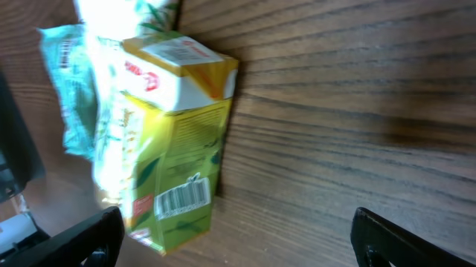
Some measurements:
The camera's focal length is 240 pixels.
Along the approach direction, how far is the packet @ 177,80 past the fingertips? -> ~1.3 in
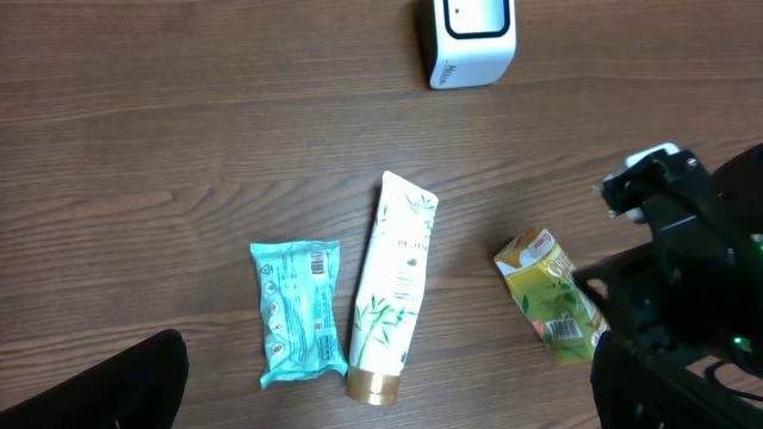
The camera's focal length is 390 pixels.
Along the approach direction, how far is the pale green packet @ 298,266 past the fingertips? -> ~9.3 in
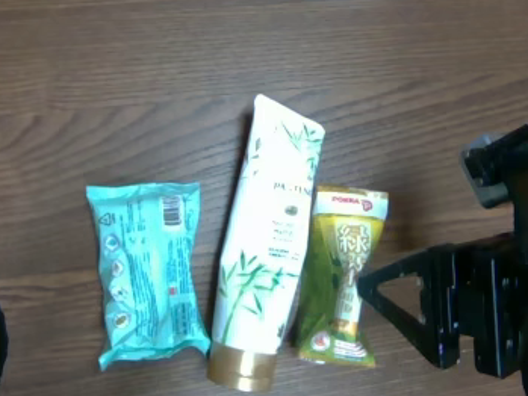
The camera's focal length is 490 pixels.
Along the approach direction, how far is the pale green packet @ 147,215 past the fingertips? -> ~9.3 in
